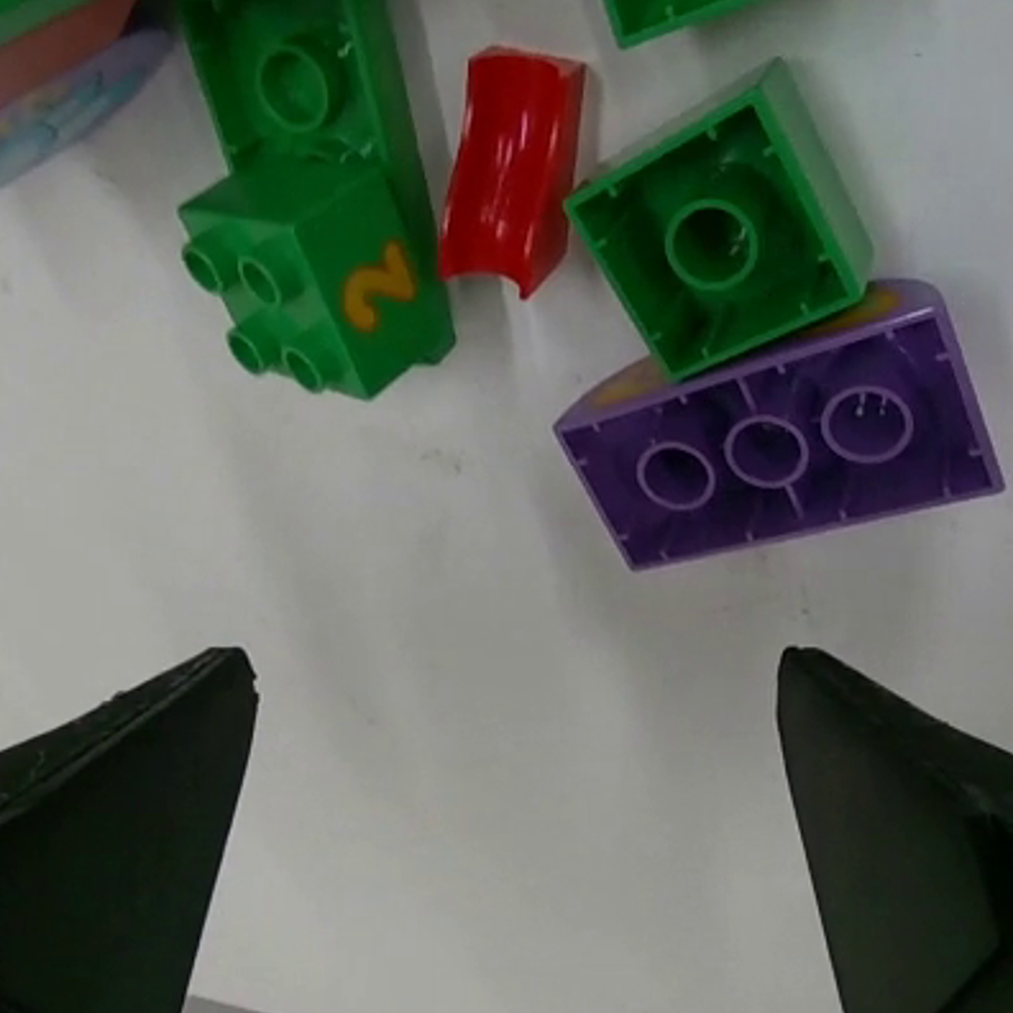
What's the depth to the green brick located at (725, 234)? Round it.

14 cm

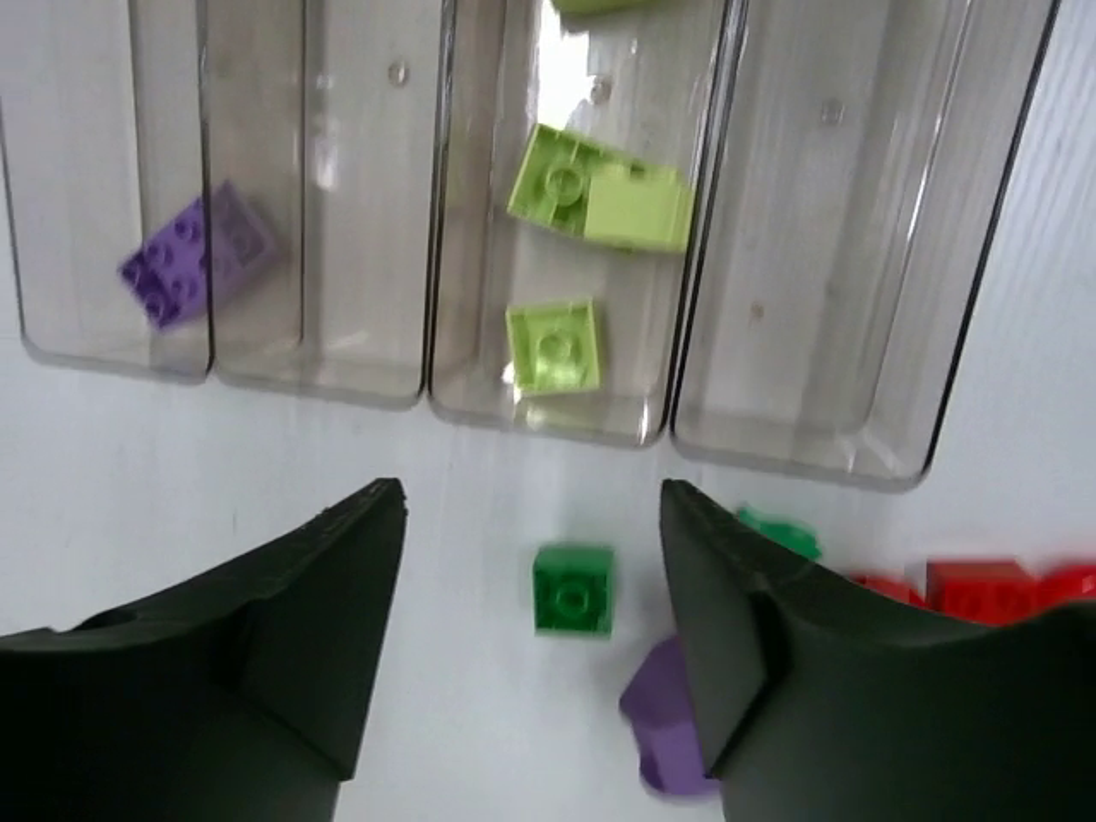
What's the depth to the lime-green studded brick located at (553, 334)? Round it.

25 cm

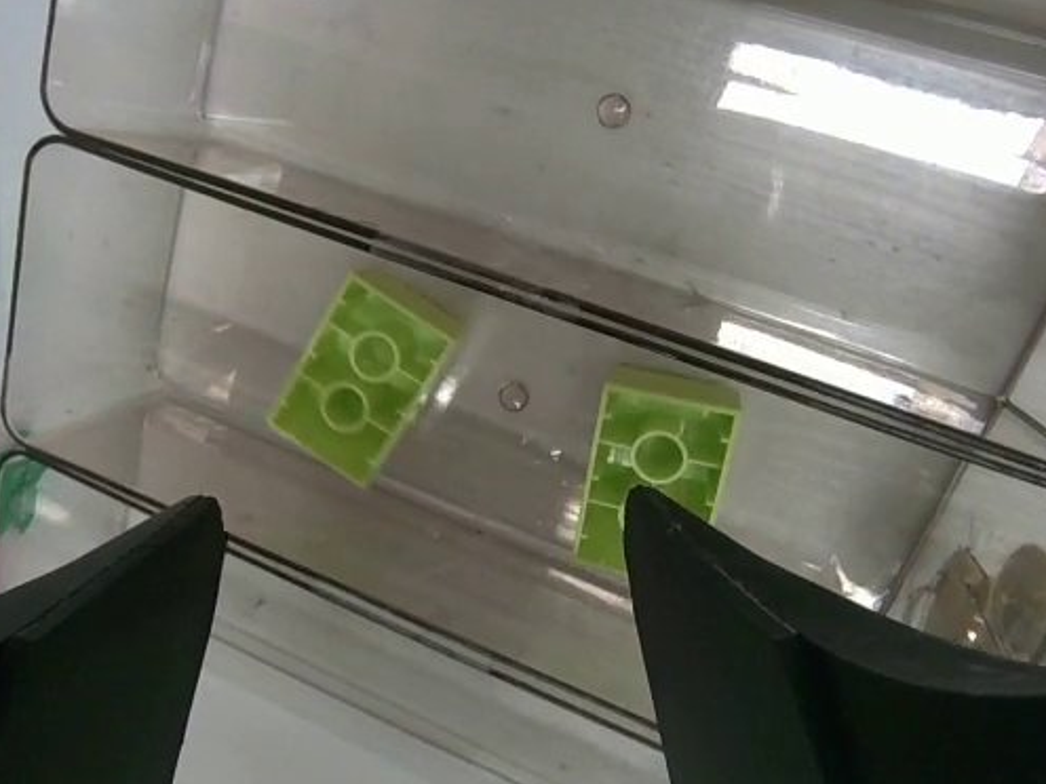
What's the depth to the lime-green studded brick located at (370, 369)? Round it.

21 cm

